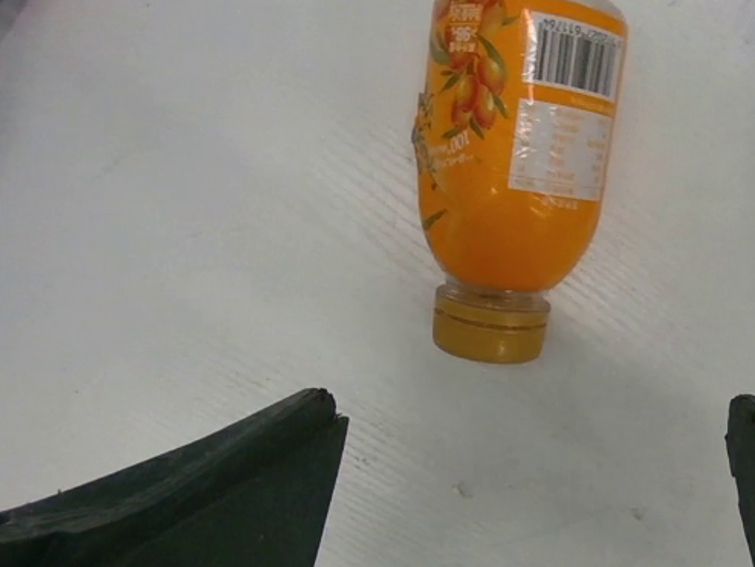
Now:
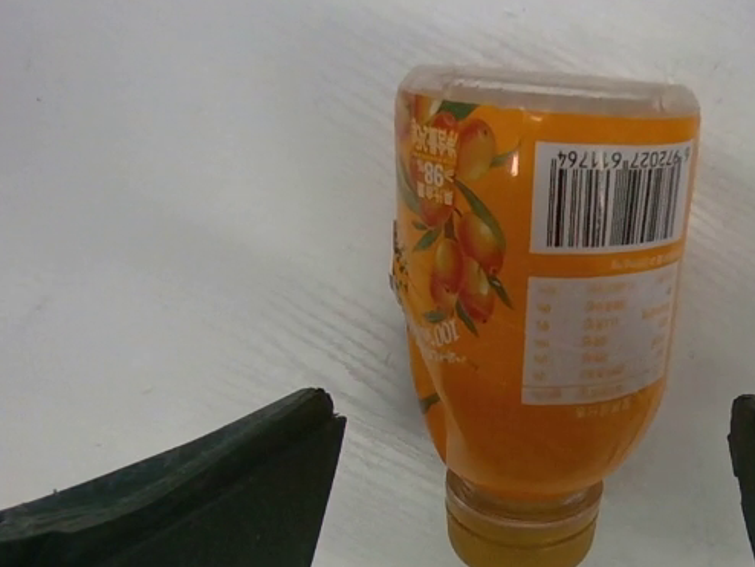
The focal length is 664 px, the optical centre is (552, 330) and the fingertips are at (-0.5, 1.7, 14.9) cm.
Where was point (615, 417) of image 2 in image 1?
[567, 215]
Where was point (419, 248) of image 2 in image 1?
[444, 89]
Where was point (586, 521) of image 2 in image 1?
[539, 321]
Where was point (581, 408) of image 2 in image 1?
[545, 198]
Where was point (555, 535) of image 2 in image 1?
[518, 322]
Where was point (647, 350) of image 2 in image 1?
[589, 171]
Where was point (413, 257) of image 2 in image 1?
[438, 98]
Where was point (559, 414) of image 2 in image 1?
[531, 200]
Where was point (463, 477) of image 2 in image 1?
[451, 281]
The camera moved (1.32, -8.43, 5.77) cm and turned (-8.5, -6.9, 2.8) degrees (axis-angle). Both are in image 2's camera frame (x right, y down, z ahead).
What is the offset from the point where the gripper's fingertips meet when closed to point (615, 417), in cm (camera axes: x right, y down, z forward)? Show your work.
In image 1: (567, 215)
Lens distortion: small
Corrected for the turn = (567, 215) rotated by (8.5, 6.9, -2.8) degrees = (641, 106)
Parallax in y = 106 - 417 = -311 px
Pixels from centre = 106 - 330 = -224 px
Depth = (focal length × move down - pixels from centre × move ahead) / parallax = (664 × (-8.43) - (-224) × 5.77) / (-311) = (-5597.52 - (-1292.48)) / (-311) = -4305.04 / (-311) = 13.8 cm
Right of the camera = (x - centre x) × depth / focal length = (615 - 552) × 13.8 / 664 = 1.3 cm
Down from the camera = (y - centre y) × depth / focal length = (417 - 330) × 13.8 / 664 = 1.8 cm
From the fingertips = (right, down, depth) - fingertips = (1.3, 1.8, 13.8) - (-0.5, 1.7, 14.9) = (1.8, 0.1, -1.1) cm
Between the fingers? yes
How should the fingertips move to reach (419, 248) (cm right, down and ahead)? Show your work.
In image 1: (444, 89)
Lens distortion: small
Corrected for the turn = (444, 89) rotated by (8.5, 6.9, -2.8) degrees = (506, -21)
Parallax in y = -21 - 248 = -269 px
Pixels from centre = -21 - 330 = -351 px
Depth = (focal length × move down - pixels from centre × move ahead) / parallax = (664 × (-8.43) - (-351) × 5.77) / (-269) = (-5597.52 - (-2025.27)) / (-269) = -3572.25 / (-269) = 13.3 cm
Right of the camera = (x - centre x) × depth / focal length = (419 - 552) × 13.3 / 664 = -2.7 cm
Down from the camera = (y - centre y) × depth / focal length = (248 - 330) × 13.3 / 664 = -1.6 cm
From the fingertips = (right, down, depth) - fingertips = (-2.7, -1.6, 13.3) - (-0.5, 1.7, 14.9) = (-2.2, -3.3, -1.6) cm
Between the fingers? no
